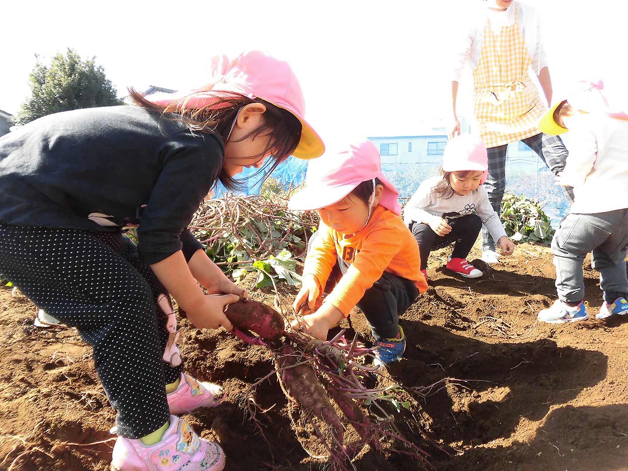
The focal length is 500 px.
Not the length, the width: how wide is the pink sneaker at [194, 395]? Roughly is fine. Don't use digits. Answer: Seven centimetres
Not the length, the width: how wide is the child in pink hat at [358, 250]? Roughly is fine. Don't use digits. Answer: Twenty-three centimetres
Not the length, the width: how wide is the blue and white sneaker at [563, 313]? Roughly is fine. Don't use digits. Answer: Six centimetres
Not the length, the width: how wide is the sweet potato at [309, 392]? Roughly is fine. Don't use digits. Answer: Five centimetres
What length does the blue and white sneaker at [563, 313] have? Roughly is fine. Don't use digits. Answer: Fourteen centimetres
